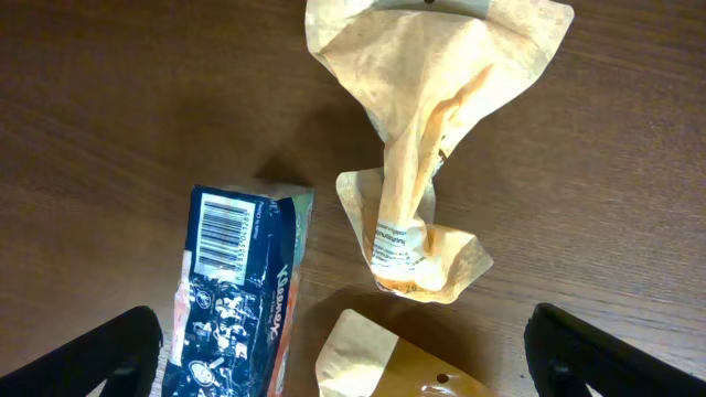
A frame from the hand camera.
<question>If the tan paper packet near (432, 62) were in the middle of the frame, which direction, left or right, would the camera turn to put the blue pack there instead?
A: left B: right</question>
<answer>A</answer>
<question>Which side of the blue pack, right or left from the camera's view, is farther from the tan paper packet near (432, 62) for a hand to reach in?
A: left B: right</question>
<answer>A</answer>
